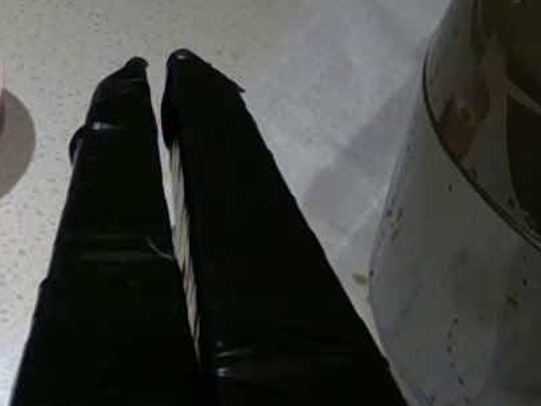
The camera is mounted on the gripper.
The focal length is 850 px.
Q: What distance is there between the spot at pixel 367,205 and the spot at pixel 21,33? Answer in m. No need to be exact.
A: My estimate is 0.23 meters.
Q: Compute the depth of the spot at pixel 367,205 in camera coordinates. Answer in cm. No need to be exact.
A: I'd say 43 centimeters.
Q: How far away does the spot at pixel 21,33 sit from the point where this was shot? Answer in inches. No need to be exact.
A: About 20 inches.
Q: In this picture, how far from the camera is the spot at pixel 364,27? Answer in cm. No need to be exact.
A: 52 centimeters from the camera.
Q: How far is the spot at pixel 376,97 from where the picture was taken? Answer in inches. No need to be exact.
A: 19 inches.
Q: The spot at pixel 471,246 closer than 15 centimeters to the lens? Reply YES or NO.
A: NO
